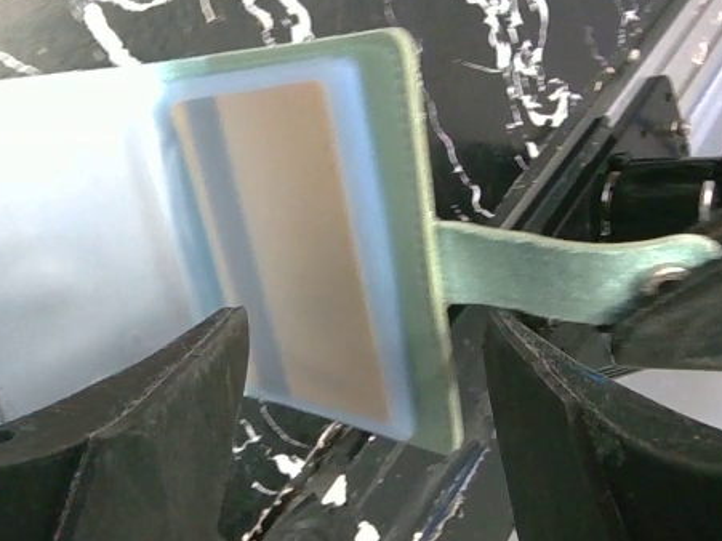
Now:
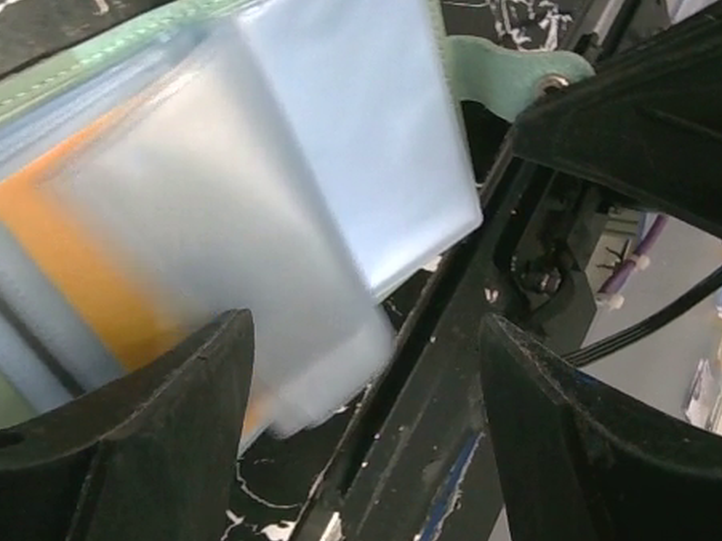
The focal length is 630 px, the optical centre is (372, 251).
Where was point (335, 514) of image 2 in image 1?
[341, 476]
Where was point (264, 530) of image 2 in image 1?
[276, 458]
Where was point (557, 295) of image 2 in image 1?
[566, 334]
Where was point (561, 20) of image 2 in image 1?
[570, 97]
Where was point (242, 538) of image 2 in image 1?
[256, 457]
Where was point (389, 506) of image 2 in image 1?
[392, 490]
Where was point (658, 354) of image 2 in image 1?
hidden
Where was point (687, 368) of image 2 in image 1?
out of view
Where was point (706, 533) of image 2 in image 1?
on the gripper
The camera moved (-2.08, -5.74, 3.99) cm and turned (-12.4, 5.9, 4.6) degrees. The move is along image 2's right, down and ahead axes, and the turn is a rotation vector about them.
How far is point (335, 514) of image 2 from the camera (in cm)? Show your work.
Same point in image 1: (341, 476)
Lens distortion: small
Without the rotation = (341, 476) rotated by (12.4, -5.9, -4.6) degrees = (291, 337)
Parallax in y = 337 − 514 = -177 px
Pixels from centre = 337 − 251 = 86 px
Depth = (focal length × move down − pixels from centre × move ahead) / parallax = (630 × (-5.74) − 86 × 3.99) / (-177) = (-3616.2 − 343.14) / (-177) = -3959.34 / (-177) = 22.4 cm
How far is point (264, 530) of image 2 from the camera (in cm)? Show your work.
Same point in image 1: (276, 458)
Lens distortion: small
Without the rotation = (276, 458) rotated by (12.4, -5.9, -4.6) degrees = (226, 327)
Parallax in y = 327 − 530 = -203 px
Pixels from centre = 327 − 251 = 76 px
Depth = (focal length × move down − pixels from centre × move ahead) / parallax = (630 × (-5.74) − 76 × 3.99) / (-203) = (-3616.2 − 303.24) / (-203) = -3919.44 / (-203) = 19.3 cm
